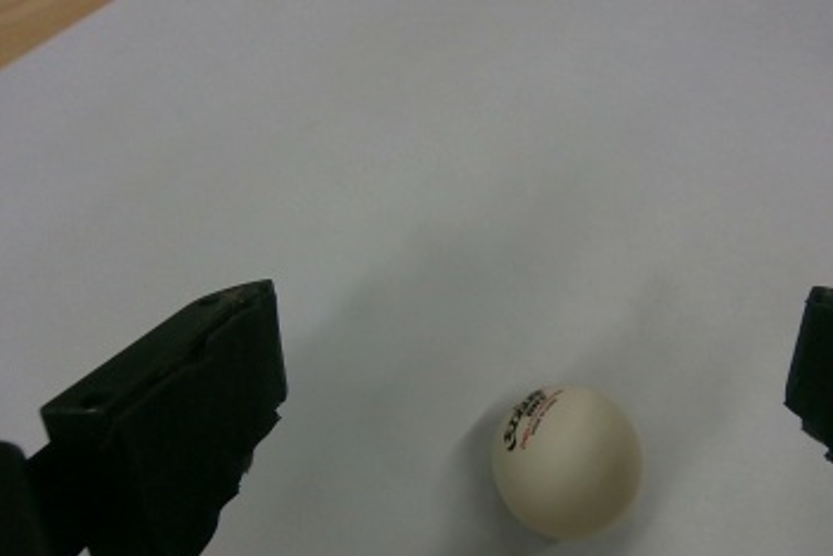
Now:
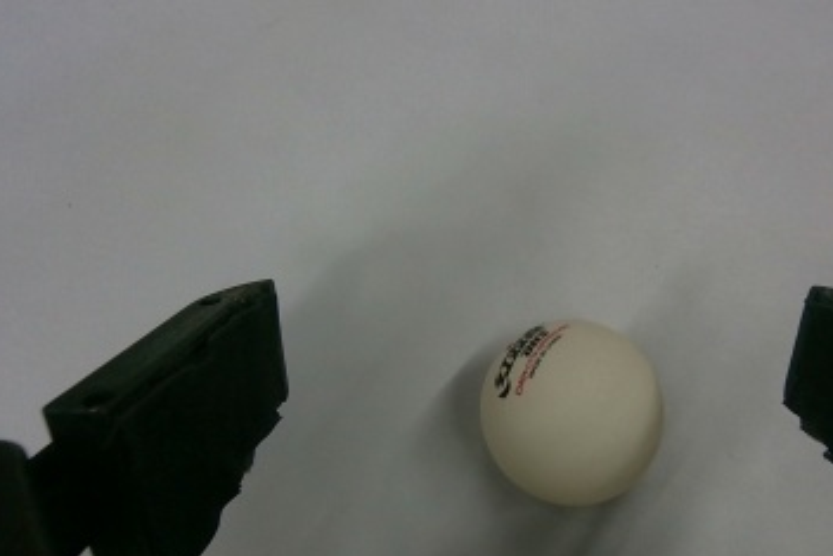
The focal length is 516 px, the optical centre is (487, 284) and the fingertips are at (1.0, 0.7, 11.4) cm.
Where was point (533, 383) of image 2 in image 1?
[535, 439]
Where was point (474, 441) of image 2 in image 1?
[488, 490]
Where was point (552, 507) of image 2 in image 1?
[554, 542]
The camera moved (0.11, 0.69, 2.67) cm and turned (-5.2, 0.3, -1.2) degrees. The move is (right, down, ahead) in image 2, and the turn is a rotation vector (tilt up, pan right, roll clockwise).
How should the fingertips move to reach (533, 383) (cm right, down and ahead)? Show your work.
In image 1: (535, 439)
Lens distortion: small
Corrected for the turn = (535, 439) rotated by (5.2, -0.3, 1.2) degrees = (529, 390)
Shift in y = 390 - 383 = 7 px, too small to triangulate
Estimated depth ≈ 10.1 cm
Right of the camera = (x - centre x) * depth / focal length = (533 - 487) * 10.1 / 516 = 0.9 cm
Down from the camera = (y - centre y) * depth / focal length = (383 - 284) * 10.1 / 516 = 1.9 cm
From the fingertips = (right, down, depth) - fingertips = (0.9, 1.9, 10.1) - (1.0, 0.7, 11.4) = (-0.1, 1.2, -1.3) cm
Is that point where the fingertips would close? yes
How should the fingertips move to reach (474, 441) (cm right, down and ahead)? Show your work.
In image 1: (488, 490)
Lens distortion: small
Corrected for the turn = (488, 490) rotated by (5.2, -0.3, 1.2) degrees = (482, 437)
Shift in x = 482 - 474 = 8 px, too small to triangulate
Estimated depth ≈ 13.2 cm
Right of the camera = (x - centre x) * depth / focal length = (474 - 487) * 13.2 / 516 = -0.3 cm
Down from the camera = (y - centre y) * depth / focal length = (441 - 284) * 13.2 / 516 = 4.0 cm
From the fingertips = (right, down, depth) - fingertips = (-0.3, 4.0, 13.2) - (1.0, 0.7, 11.4) = (-1.3, 3.3, 1.8) cm
Is that point where the fingertips would close? no
